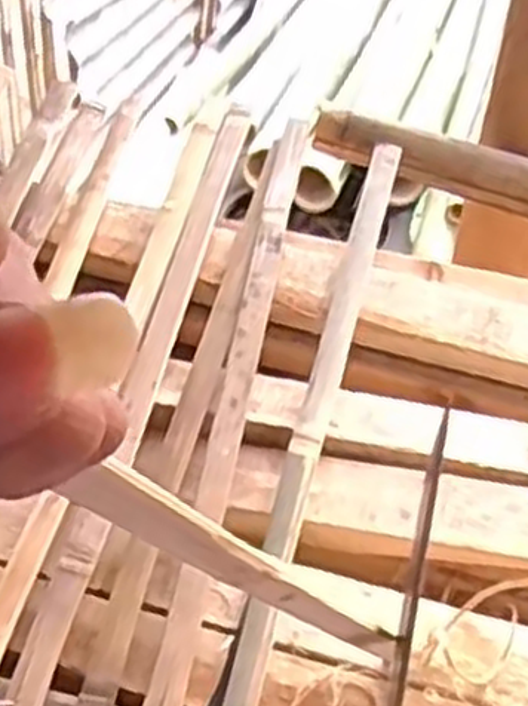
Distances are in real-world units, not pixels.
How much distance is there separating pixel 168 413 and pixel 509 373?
9.12 inches

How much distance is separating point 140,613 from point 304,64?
1711mm

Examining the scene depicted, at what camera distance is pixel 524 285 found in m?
0.757

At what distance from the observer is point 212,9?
2454 mm

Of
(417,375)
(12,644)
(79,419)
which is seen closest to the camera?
(79,419)

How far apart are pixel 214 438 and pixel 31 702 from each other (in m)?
0.188

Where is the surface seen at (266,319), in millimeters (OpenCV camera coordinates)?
(1, -22, 680)

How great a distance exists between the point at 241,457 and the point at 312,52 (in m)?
1.654

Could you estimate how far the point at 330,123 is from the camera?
2.735ft

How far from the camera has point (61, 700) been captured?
53.8 cm

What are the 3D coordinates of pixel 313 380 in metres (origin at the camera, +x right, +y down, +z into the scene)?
(0.032, 0.018, 0.661)

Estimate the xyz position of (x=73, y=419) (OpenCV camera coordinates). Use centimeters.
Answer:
(-3.2, 1.1, 16.7)

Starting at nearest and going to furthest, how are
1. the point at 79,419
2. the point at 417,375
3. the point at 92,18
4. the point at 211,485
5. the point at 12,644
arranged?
the point at 79,419 → the point at 12,644 → the point at 211,485 → the point at 417,375 → the point at 92,18

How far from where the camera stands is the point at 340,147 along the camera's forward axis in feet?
2.740

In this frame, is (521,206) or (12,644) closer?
(12,644)

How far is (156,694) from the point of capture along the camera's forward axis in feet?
1.747

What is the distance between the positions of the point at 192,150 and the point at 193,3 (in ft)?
5.677

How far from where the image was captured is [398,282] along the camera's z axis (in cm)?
72.1

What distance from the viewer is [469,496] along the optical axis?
62.3 cm

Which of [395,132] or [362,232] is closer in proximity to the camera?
[362,232]

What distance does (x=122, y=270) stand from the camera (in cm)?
71.8

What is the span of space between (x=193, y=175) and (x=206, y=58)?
1.726 metres

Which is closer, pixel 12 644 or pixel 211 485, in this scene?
pixel 12 644
